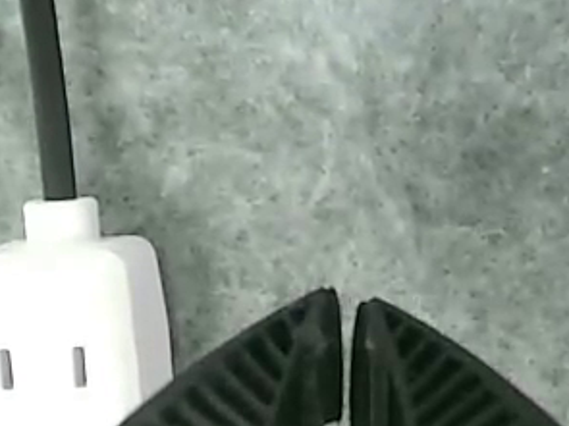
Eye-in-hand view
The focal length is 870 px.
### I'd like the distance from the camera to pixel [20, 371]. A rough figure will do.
The z-distance from the camera to pixel [20, 371] is 0.15m.

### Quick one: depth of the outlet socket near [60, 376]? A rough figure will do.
The depth of the outlet socket near [60, 376] is 0.15m.

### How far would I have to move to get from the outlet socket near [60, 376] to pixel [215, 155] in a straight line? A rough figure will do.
From the outlet socket near [60, 376] to pixel [215, 155] it is 0.04m.

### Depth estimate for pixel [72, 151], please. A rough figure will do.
The camera is separated from pixel [72, 151] by 0.16m.

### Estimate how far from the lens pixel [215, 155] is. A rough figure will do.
The z-distance from the camera to pixel [215, 155] is 0.16m.

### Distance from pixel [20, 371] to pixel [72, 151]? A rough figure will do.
Measured point to point, pixel [72, 151] and pixel [20, 371] are 0.04m apart.

